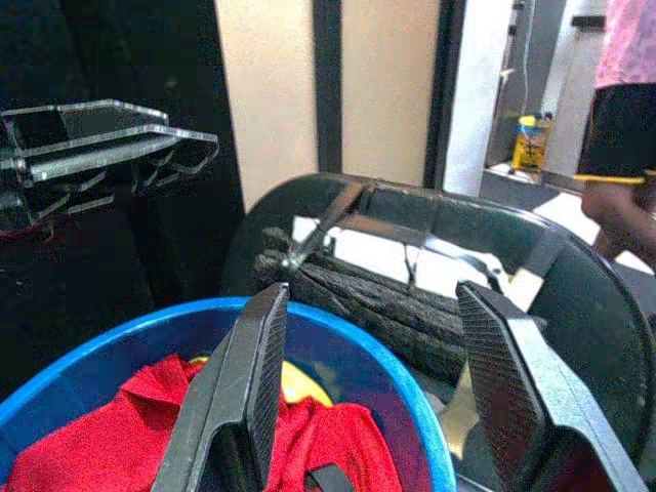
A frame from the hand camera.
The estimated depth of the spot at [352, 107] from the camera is 92.2 cm.
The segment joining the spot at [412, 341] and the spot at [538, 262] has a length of 11.1 cm.
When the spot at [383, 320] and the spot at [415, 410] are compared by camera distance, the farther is the spot at [383, 320].
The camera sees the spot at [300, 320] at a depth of 35.4 cm.
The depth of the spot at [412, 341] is 30.8 cm.
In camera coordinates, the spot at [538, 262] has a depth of 31.2 cm.
